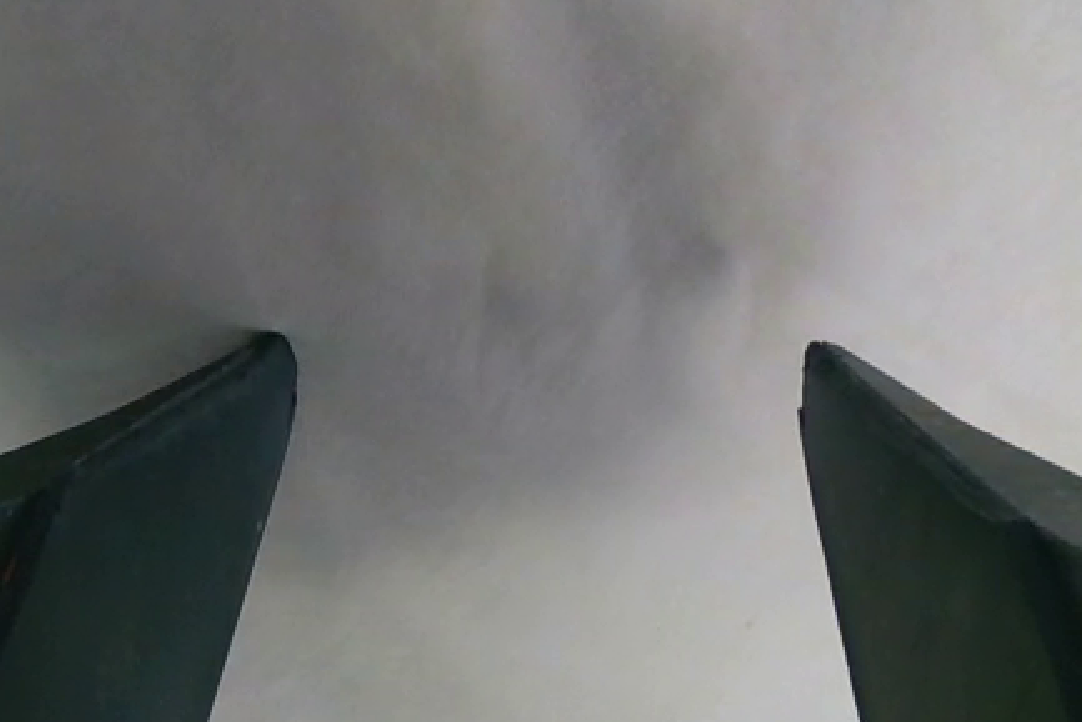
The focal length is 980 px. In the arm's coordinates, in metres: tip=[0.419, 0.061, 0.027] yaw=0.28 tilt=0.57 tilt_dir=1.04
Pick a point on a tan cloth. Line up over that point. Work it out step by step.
Tan cloth: pixel (560, 28)
Spot straight below the gripper: (499, 308)
Error right in the picture: about 0.010 m
Error up in the picture: about 0.046 m
Picture right, in the arm's axes = (cos(yaw), sin(yaw)) = (cos(0.28), sin(0.28)) = (0.961, 0.276)
Picture up, in the arm's axes = (-sin(yaw), cos(yaw)) = (-0.276, 0.961)
Move = error right * picture right + error up * picture up = 0.010 * (0.961, 0.276) + 0.046 * (-0.276, 0.961) = (-0.003, 0.047) m
New position = tip + move = (0.419, 0.061) + (-0.003, 0.047) = (0.416, 0.108) m
Distance to move = sqrt((-0.003)^2 + 0.047^2) = 0.047 m
Lined up before the move (within 0.02 m)? 0.047 >= 0.02, so no
